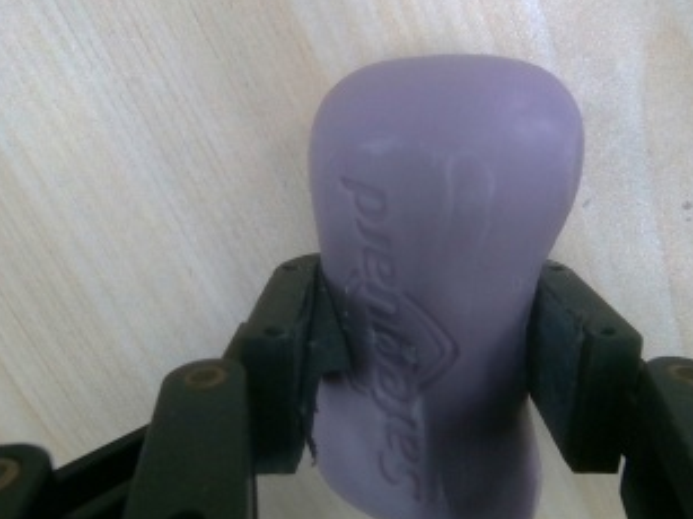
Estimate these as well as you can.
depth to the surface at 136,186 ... 12.9 cm.
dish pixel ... No dish visible.
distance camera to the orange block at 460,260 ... Not visible.
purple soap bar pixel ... 443,258
